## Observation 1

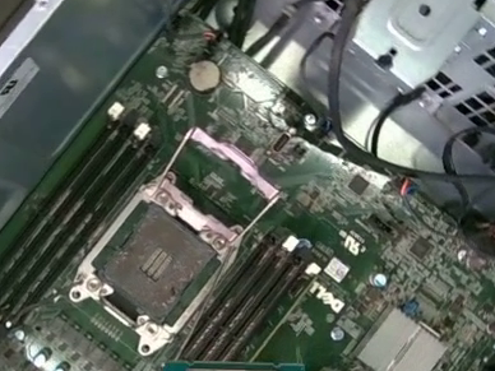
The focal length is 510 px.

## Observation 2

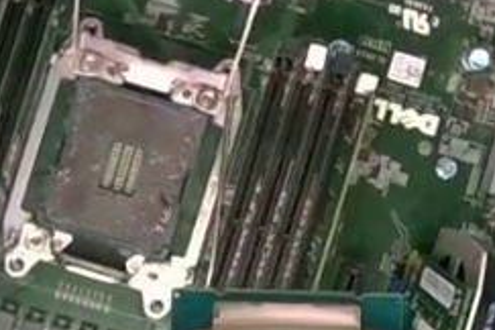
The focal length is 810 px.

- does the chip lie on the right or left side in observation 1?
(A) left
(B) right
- A
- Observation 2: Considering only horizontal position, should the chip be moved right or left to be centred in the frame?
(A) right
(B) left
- A
